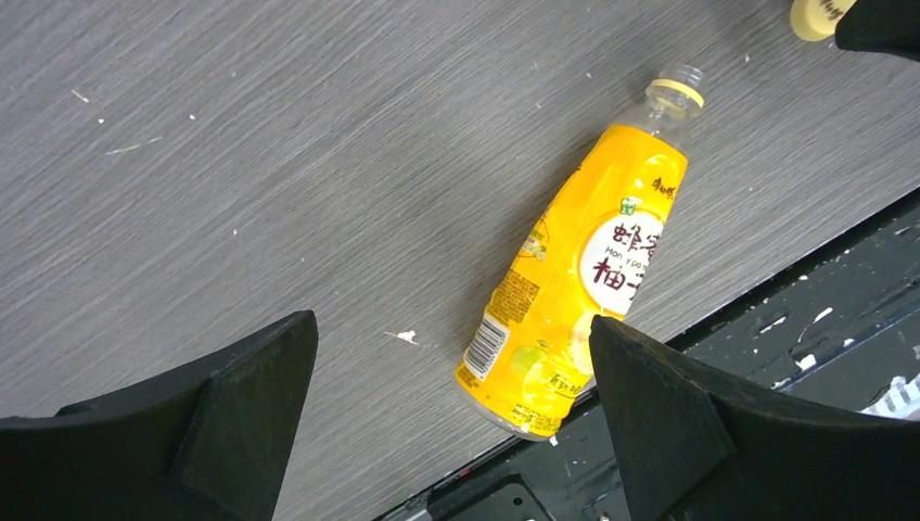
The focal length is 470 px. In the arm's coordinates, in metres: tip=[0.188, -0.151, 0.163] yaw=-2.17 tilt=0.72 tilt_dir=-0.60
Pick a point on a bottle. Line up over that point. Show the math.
Bottle: pixel (576, 274)
Where the gripper would land: (453, 255)
Gap right in the picture ≈ 0.064 m
Gap up in the picture ≈ -0.002 m
Picture right, in the arm's axes = (cos(yaw), sin(yaw)) = (cos(-2.17), sin(-2.17)) = (-0.564, -0.826)
Picture up, in the arm's axes = (-sin(yaw), cos(yaw)) = (0.826, -0.564)
Move = gap right × picture right + gap up × picture up = 0.064 × (-0.564, -0.826) + (-0.002) × (0.826, -0.564) = (-0.038, -0.052) m
Goal = tip + move = (0.188, -0.151) + (-0.038, -0.052) = (0.150, -0.203) m
Length of the move = √((-0.038)² + (-0.052)²) = 0.064 m
Lined up already (within 0.02 m)? 0.064 ≥ 0.02, so no
